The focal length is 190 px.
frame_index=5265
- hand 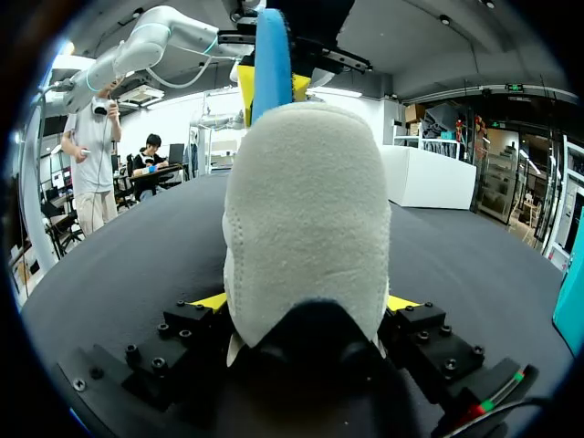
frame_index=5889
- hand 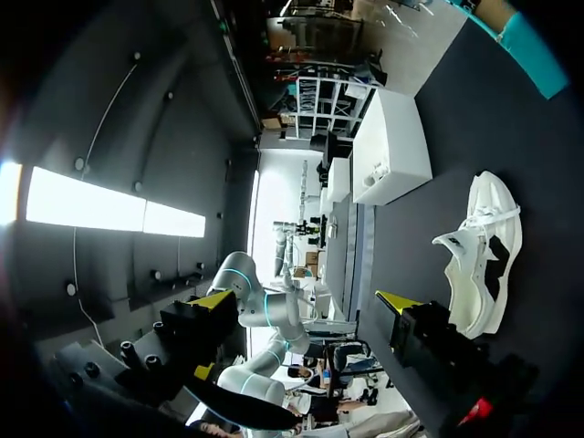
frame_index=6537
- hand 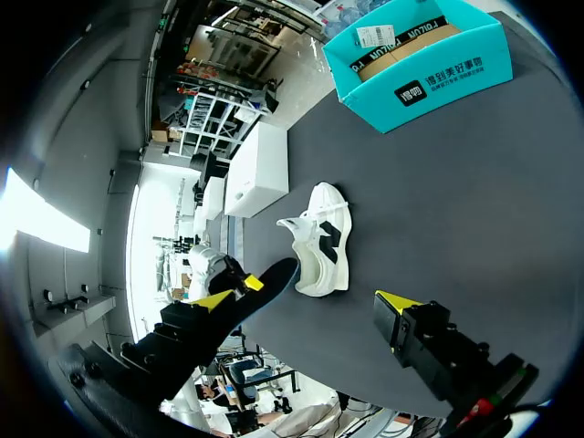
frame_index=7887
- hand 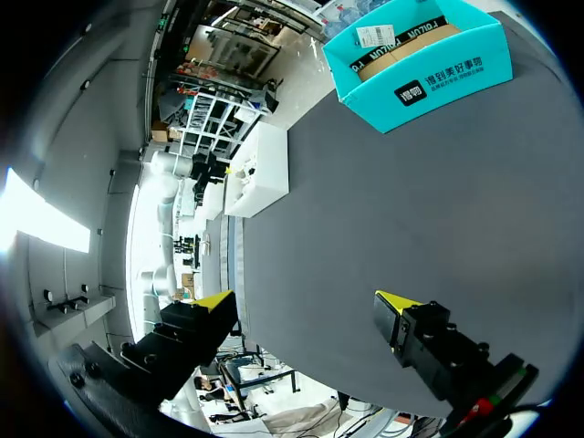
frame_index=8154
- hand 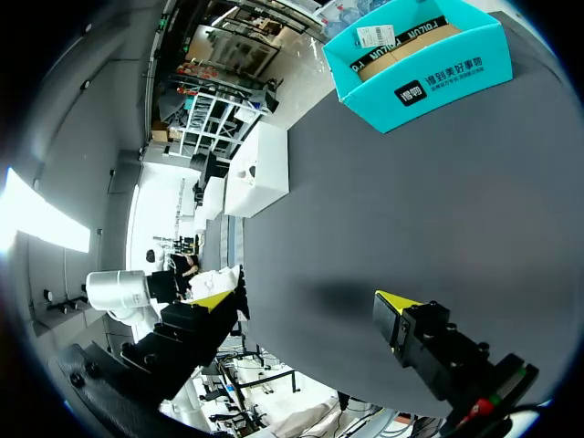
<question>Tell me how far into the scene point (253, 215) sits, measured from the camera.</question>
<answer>About 957 mm</answer>
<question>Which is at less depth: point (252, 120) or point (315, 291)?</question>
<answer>Point (315, 291)</answer>
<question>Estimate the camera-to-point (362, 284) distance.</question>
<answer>About 418 mm</answer>
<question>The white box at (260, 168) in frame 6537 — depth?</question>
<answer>About 637 mm</answer>
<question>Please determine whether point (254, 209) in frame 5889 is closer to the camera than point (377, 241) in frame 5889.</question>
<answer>No</answer>
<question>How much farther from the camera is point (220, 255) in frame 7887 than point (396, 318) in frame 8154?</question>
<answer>1402 mm</answer>
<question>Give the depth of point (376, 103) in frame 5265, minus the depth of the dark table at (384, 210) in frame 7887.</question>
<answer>3745 mm</answer>
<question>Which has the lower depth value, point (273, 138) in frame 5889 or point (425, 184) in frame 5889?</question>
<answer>Point (425, 184) in frame 5889</answer>
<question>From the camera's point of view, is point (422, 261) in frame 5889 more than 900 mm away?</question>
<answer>No</answer>
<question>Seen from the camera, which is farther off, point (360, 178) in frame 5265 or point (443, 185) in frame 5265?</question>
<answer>Point (443, 185) in frame 5265</answer>
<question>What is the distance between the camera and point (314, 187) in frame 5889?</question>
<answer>About 4815 mm</answer>
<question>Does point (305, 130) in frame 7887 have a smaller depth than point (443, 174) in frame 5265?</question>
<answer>No</answer>
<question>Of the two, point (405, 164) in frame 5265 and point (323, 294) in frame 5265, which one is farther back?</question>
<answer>Point (405, 164) in frame 5265</answer>
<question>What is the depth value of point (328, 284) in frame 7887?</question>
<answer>About 502 mm</answer>
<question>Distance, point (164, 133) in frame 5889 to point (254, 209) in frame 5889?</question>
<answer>About 3055 mm</answer>
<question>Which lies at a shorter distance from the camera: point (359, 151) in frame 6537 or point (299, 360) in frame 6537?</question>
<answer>Point (359, 151) in frame 6537</answer>
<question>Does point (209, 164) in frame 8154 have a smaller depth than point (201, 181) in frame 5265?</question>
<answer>No</answer>
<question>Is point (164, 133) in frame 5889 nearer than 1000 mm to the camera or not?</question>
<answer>No</answer>
